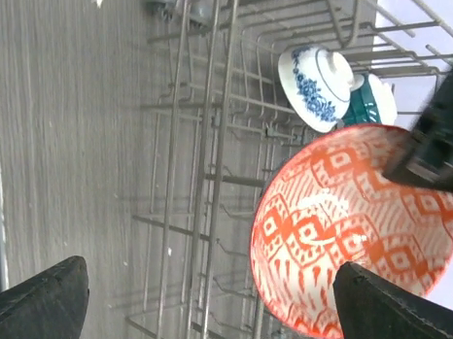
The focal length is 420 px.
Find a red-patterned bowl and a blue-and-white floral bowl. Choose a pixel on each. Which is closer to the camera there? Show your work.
Red-patterned bowl: pixel (339, 217), depth ≈ 26.5 cm
Blue-and-white floral bowl: pixel (316, 77), depth ≈ 50.5 cm
Comparison: 26.5 < 50.5
Answer: red-patterned bowl
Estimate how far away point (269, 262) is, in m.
0.245
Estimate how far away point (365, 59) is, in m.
0.590
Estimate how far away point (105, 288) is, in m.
0.456
